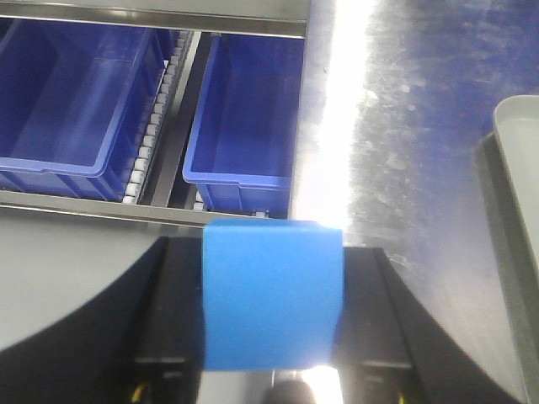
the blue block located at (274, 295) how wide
approx. 0.032 m
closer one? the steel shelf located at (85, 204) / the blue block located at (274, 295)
the blue block
